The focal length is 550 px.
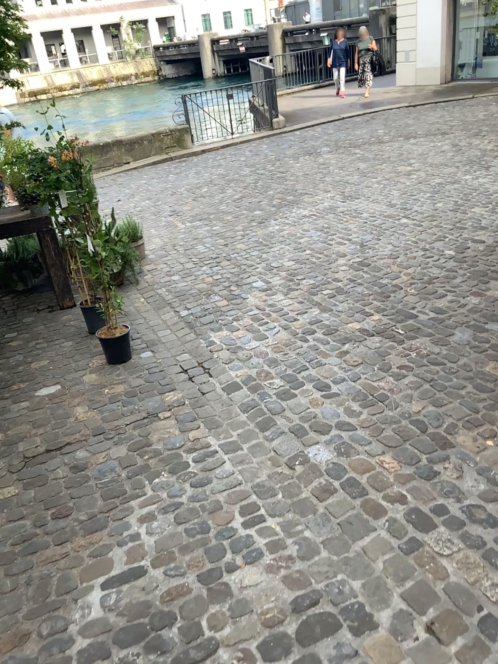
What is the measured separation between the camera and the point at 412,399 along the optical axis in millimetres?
2621

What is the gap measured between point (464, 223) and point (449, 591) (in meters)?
3.79

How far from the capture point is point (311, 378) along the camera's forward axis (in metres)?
2.91

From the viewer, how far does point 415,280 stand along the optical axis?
12.8 ft

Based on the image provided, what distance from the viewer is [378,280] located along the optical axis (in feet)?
13.1

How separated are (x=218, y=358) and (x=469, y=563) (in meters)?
1.86

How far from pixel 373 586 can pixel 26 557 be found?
1233mm

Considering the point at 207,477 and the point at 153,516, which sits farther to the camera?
the point at 207,477

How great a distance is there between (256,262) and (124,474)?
266 centimetres

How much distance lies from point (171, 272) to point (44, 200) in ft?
4.75

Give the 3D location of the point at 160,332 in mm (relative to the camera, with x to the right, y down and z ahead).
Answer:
(-591, 49, 3746)

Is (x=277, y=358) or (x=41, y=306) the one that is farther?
(x=41, y=306)

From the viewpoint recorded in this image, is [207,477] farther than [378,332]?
No

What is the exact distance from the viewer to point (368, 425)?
2.48m

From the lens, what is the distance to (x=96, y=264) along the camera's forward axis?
326 cm

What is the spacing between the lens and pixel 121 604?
1.78 meters

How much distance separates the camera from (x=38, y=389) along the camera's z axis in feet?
10.5

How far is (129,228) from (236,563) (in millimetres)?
2091

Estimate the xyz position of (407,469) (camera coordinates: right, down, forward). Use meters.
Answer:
(0.63, 0.57, 2.18)

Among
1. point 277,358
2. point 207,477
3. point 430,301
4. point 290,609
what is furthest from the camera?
point 430,301

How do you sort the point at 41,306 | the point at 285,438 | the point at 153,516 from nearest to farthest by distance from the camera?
the point at 153,516 < the point at 285,438 < the point at 41,306

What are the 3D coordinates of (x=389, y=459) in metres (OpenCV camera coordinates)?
(0.58, 0.55, 2.25)

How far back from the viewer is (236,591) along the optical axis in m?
1.77
